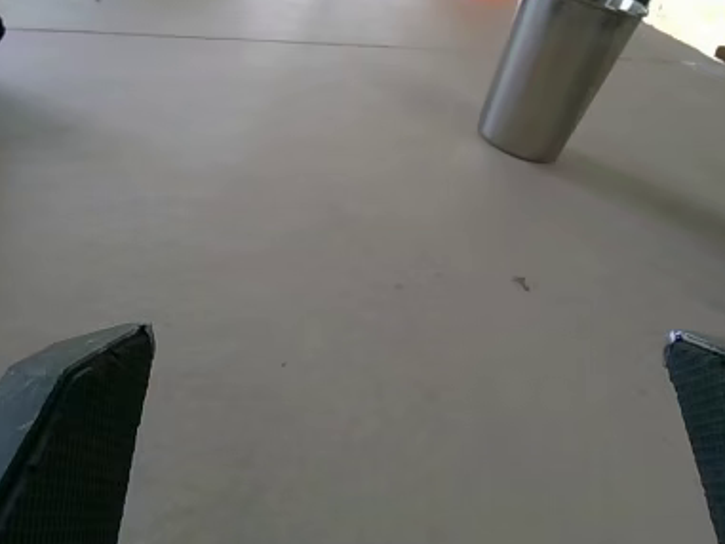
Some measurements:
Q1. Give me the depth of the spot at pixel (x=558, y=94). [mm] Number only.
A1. 381

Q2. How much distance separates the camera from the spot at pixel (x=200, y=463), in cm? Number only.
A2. 17.3

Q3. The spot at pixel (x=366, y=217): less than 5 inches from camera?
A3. No.

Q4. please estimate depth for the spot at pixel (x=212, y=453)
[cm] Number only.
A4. 17.7

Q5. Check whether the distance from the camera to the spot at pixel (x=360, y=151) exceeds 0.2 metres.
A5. Yes.

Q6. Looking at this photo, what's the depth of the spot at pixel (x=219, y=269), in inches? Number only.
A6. 9.3

